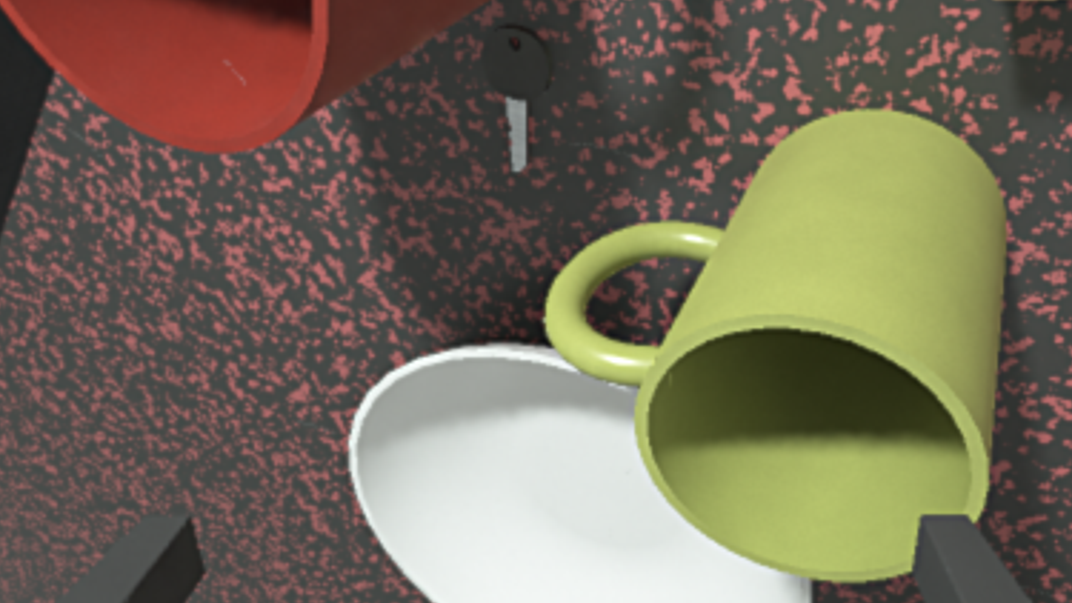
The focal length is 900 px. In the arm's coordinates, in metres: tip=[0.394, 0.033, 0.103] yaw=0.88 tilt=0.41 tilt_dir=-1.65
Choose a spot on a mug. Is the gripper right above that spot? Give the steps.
Mug: pixel (816, 407)
Where the gripper would land: (808, 84)
Gap right in the image ≈ 0.019 m
Gap up in the image ≈ -0.073 m
Image right, in the arm's axes = (cos(yaw), sin(yaw)) = (cos(0.88), sin(0.88)) = (0.637, 0.771)
Image up, in the arm's axes = (-sin(yaw), cos(yaw)) = (-0.771, 0.637)
Move = gap right × image right + gap up × image up = 0.019 × (0.637, 0.771) + (-0.073) × (-0.771, 0.637) = (0.068, -0.032) m
Goal = tip + move = (0.394, 0.033) + (0.068, -0.032) = (0.462, 0.001) m
Distance to move = √(0.068² + (-0.032)²) = 0.075 m
Lined up (within 0.02 m)? 0.075 ≥ 0.02, so no
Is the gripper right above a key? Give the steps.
Key: pixel (518, 78)
Where the gripper would land: (808, 84)
Gap right in the image ≈ -0.083 m
Gap up in the image ≈ -0.008 m
Image right, in the arm's axes = (cos(yaw), sin(yaw)) = (cos(0.88), sin(0.88)) = (0.637, 0.771)
Image up, in the arm's axes = (-sin(yaw), cos(yaw)) = (-0.771, 0.637)
Move = gap right × image right + gap up × image up = -0.083 × (0.637, 0.771) + (-0.008) × (-0.771, 0.637) = (-0.047, -0.069) m
Goal = tip + move = (0.394, 0.033) + (-0.047, -0.069) = (0.347, -0.036) m
Distance to move = √((-0.047)² + (-0.069)²) = 0.083 m
Lined up (within 0.02 m)? 0.083 ≥ 0.02, so no
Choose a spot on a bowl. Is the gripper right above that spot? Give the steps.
Bowl: pixel (561, 530)
Where the gripper would land: (808, 84)
Gap right in the image ≈ -0.083 m
Gap up in the image ≈ -0.205 m
Image right, in the arm's axes = (cos(yaw), sin(yaw)) = (cos(0.88), sin(0.88)) = (0.637, 0.771)
Image up, in the arm's axes = (-sin(yaw), cos(yaw)) = (-0.771, 0.637)
Move = gap right × image right + gap up × image up = -0.083 × (0.637, 0.771) + (-0.205) × (-0.771, 0.637) = (0.105, -0.195) m
Goal = tip + move = (0.394, 0.033) + (0.105, -0.195) = (0.499, -0.162) m
Distance to move = √(0.105² + (-0.195)²) = 0.221 m
Lined up (within 0.02 m)? 0.221 ≥ 0.02, so no
